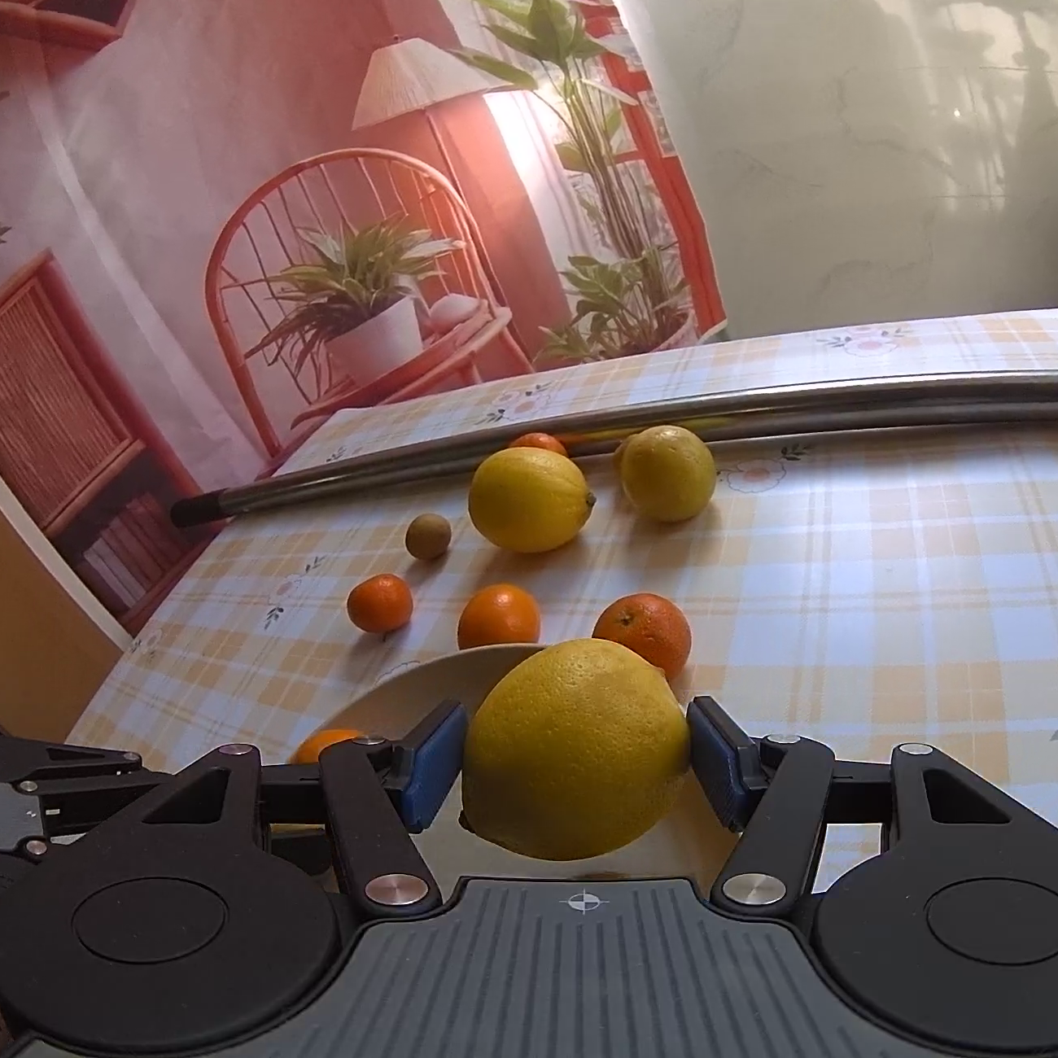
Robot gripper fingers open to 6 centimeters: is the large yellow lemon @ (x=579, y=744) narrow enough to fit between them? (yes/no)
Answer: yes
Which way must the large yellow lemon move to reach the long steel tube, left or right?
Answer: right
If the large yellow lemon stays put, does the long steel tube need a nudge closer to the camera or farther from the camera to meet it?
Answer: closer
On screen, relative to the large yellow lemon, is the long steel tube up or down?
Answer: up
